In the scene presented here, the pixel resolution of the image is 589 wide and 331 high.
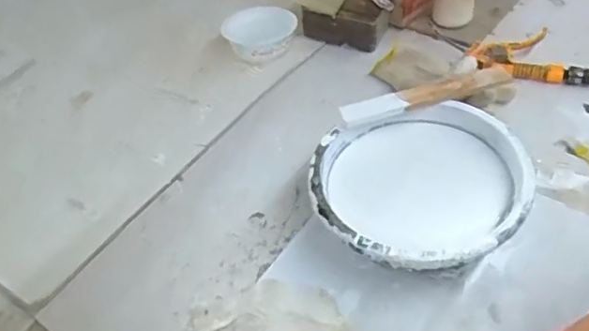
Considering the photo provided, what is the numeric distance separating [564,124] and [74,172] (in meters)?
0.637

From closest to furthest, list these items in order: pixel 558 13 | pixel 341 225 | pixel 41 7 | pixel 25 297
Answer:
pixel 341 225 < pixel 25 297 < pixel 558 13 < pixel 41 7

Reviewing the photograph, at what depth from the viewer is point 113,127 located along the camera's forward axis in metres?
0.801

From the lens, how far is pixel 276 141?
2.477ft

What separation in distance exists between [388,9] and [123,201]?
480 mm

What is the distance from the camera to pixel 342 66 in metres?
0.866

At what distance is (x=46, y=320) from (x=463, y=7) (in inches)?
27.74

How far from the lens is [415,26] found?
35.92 inches

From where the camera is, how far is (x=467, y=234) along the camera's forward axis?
530mm

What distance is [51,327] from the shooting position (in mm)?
615

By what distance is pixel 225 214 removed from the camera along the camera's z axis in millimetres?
692

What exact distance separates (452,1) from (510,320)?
502 mm

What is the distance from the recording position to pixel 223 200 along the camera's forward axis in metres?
0.707

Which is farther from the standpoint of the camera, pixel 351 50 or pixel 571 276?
pixel 351 50

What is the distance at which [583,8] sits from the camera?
2.940 feet

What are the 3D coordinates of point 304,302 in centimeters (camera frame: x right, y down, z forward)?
(1.0, 13.9, 58.1)

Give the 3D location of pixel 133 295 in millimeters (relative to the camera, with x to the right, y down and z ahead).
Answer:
(-177, 143, 631)

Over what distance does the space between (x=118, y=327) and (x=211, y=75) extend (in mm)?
401

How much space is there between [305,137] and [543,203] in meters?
0.305

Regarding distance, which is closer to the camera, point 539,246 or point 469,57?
point 539,246

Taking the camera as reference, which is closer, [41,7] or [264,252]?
[264,252]

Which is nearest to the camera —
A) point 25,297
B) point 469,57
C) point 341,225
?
point 341,225

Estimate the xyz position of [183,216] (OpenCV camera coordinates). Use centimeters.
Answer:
(-13.5, 6.2, 69.5)
